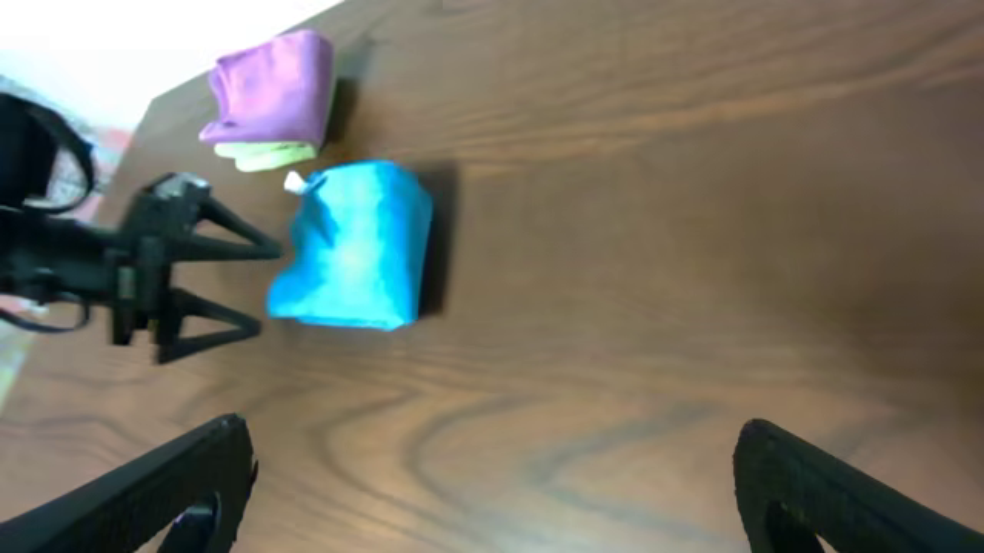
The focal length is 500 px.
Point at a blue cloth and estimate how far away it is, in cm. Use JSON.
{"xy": [349, 283], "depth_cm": 36.3}
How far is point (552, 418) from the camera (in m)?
0.302
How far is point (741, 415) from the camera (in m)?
0.251
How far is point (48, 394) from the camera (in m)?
0.686
